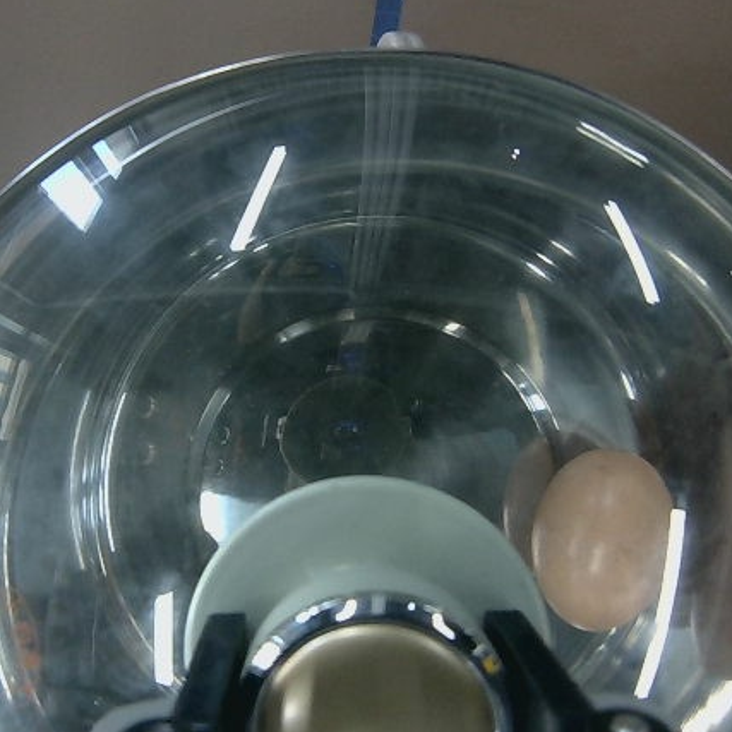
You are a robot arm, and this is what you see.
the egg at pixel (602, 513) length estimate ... 2.2 in
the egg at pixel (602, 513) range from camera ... 9.4 in
